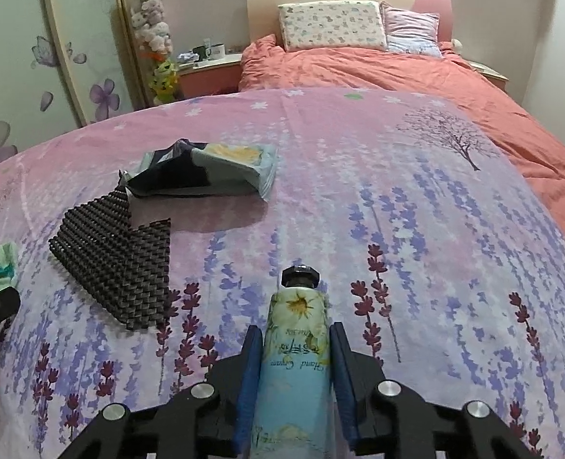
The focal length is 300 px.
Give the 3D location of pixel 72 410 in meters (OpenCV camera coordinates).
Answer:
(-0.106, 0.085, 0.099)

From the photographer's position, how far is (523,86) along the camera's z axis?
1883mm

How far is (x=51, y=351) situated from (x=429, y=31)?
2.320 m

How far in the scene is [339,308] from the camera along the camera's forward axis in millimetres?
135

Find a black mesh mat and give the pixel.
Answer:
[119,260]

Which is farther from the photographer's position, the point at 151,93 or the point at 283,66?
the point at 151,93

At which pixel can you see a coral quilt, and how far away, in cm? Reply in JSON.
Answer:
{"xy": [394, 72], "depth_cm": 126.8}

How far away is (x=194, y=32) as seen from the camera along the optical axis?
1675 mm

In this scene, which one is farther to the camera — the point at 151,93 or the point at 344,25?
the point at 151,93

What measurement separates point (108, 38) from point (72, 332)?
6.687ft

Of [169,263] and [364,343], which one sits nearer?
[364,343]

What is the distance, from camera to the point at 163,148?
26.3 centimetres

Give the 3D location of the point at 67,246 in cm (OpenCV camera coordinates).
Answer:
(-15.2, 0.8, 17.2)

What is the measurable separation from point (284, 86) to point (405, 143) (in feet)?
3.190

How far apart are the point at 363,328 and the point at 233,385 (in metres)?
0.070

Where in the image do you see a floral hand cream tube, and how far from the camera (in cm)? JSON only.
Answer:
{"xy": [293, 410], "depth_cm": 8.4}

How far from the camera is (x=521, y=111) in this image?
1013 millimetres

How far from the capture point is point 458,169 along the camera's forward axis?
0.212 meters

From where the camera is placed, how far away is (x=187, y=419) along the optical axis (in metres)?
0.062

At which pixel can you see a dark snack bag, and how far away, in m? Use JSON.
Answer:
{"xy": [206, 168], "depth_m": 0.182}

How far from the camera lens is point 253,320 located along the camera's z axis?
0.134 m
